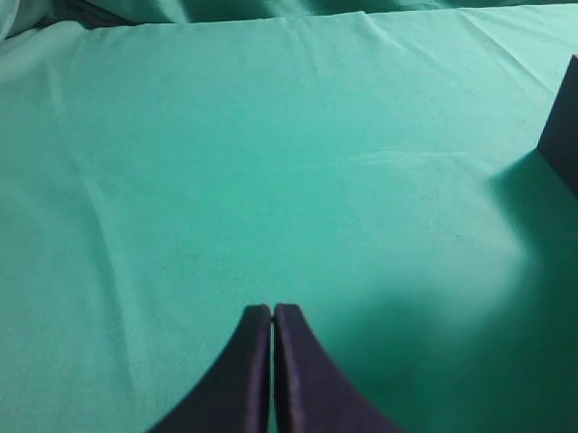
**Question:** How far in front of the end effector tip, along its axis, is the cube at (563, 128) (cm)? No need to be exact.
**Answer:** About 24 centimeters, forward only.

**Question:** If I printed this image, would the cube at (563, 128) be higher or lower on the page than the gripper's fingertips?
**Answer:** The cube at (563, 128) is higher in the image.

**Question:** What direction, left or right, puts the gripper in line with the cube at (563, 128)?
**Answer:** My answer: right.

